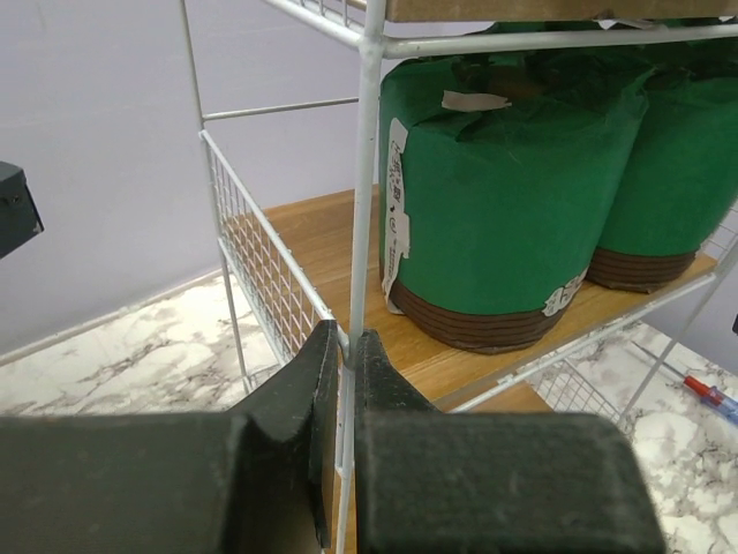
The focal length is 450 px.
Find the distance between the green rolls at (507,196) and the camera. Report lengths in mm. Number only.
176
Hey, which is nearer the camera, the spot at pixel (484,189) or the spot at pixel (47,180)?
spot at pixel (484,189)
I want to know how far the red-handled screwdriver at (703,392) is from the green rolls at (507,196). Report lengths in mm. Number only.
518
Relative to the camera, is the spot at pixel (441,121) farther off than the red-handled screwdriver at (703,392)?
no
camera to the spot at pixel (239,293) distance pls
Report lengths in mm. Number only.
615
the depth at the spot at pixel (213,59)? Report lengths in mm. Number only.
518
